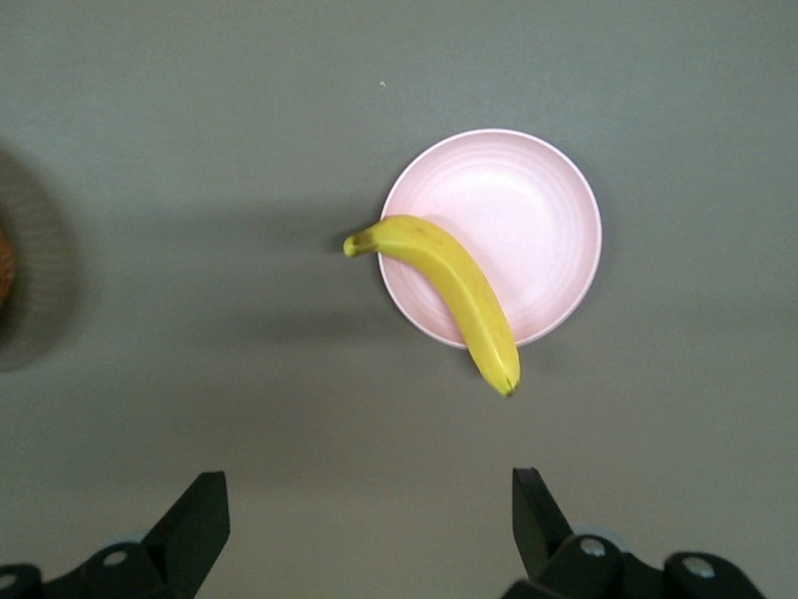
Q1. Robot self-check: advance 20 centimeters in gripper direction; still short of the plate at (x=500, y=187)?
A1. Yep

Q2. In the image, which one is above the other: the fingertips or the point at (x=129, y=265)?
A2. The point at (x=129, y=265)

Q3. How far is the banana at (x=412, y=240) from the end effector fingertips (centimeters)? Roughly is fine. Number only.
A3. 27

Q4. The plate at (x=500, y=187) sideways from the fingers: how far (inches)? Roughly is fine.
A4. 4 to the right

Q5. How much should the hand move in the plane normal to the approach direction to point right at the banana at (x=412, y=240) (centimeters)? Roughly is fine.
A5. 2 to the right / 8 up

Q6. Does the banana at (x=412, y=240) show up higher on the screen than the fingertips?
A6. Yep

